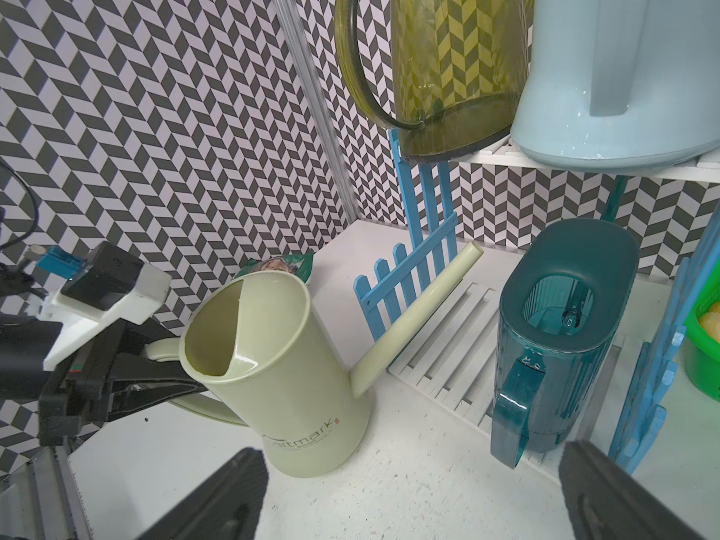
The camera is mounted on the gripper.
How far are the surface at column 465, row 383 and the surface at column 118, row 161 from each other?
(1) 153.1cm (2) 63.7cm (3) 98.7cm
(2)
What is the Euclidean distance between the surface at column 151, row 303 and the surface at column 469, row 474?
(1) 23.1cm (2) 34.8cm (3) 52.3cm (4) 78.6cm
(2)
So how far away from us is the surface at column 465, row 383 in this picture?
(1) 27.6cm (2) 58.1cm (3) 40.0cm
(3)
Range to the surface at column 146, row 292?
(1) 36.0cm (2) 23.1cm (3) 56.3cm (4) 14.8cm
(2)
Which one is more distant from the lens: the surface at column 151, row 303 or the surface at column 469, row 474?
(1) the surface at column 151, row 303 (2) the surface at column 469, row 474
(2)
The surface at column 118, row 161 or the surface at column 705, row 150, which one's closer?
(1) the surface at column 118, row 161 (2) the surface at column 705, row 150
(2)
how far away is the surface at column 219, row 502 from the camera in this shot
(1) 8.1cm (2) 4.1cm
(1)
